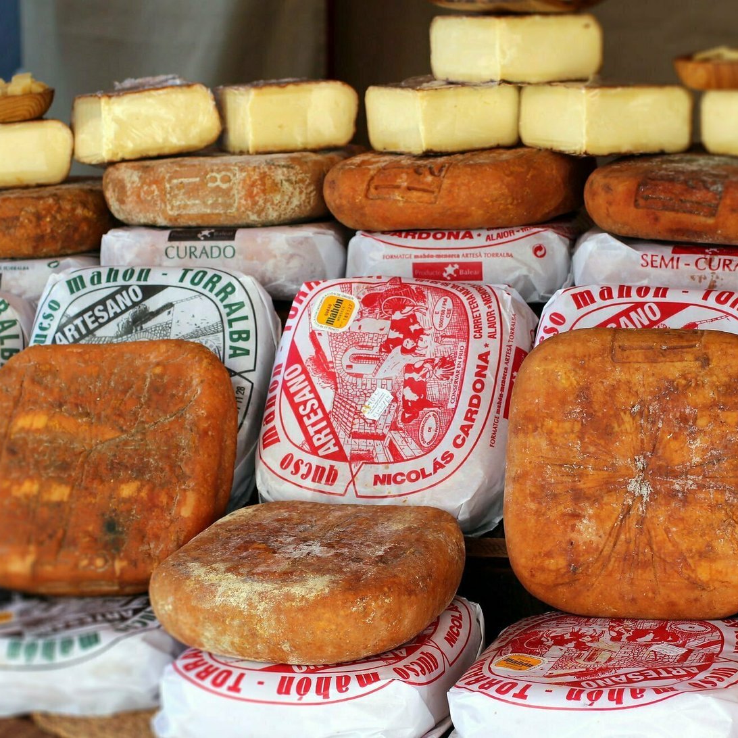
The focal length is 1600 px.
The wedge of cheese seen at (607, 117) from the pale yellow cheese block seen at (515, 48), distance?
About 11 centimeters.
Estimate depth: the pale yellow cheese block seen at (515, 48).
149 centimeters from the camera.
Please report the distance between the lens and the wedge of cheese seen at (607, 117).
I'd say 146 centimeters.
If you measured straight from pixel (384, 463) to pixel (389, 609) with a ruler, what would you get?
roughly 23 centimeters
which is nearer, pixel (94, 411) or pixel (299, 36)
Pixel (94, 411) is nearer the lens.
